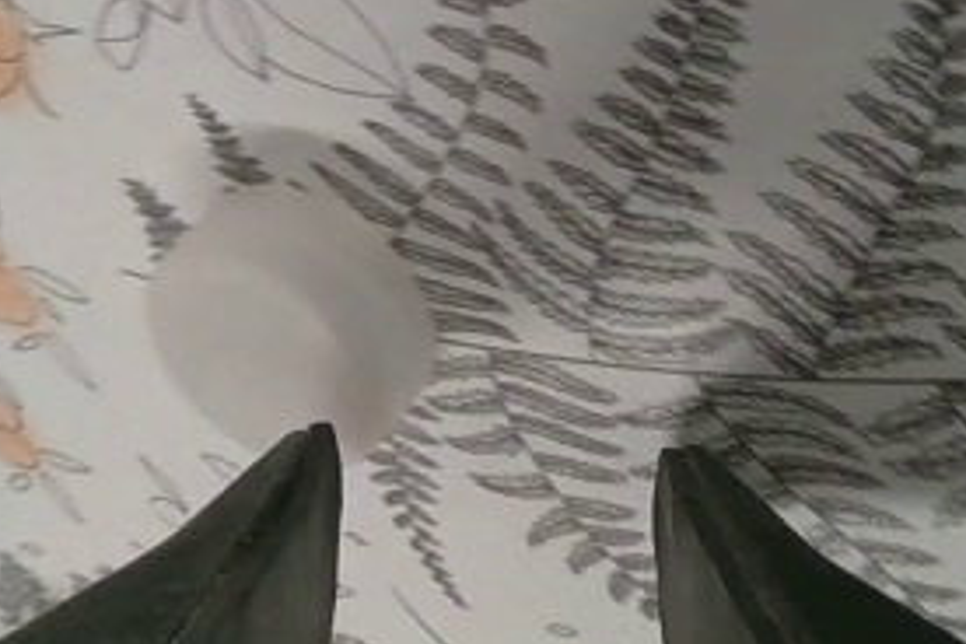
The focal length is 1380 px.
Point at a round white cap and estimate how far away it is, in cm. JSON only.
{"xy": [288, 327], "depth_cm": 16.0}
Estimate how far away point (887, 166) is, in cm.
11.6
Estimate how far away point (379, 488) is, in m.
0.179
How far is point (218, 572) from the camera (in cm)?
10.2
